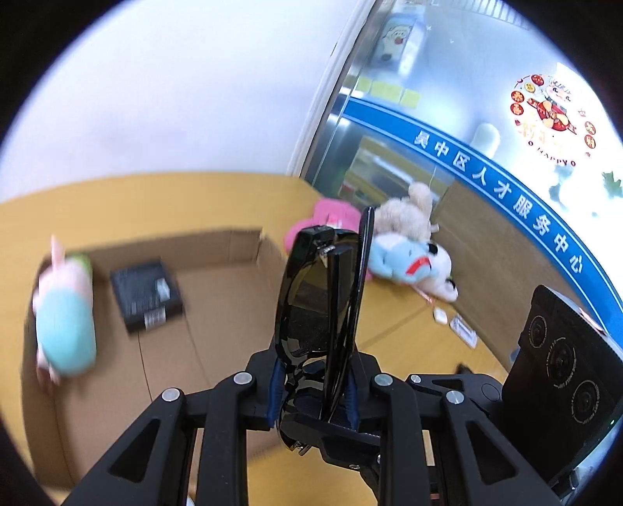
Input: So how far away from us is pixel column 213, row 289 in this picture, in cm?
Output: I'd say 40.4 cm.
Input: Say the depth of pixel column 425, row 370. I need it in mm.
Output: The depth is 442 mm.
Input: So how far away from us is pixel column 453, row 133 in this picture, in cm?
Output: Approximately 56.9 cm.
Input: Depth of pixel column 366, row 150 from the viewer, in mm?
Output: It's 844 mm away.
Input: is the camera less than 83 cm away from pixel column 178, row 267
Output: Yes.
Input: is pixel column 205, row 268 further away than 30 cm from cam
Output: Yes.
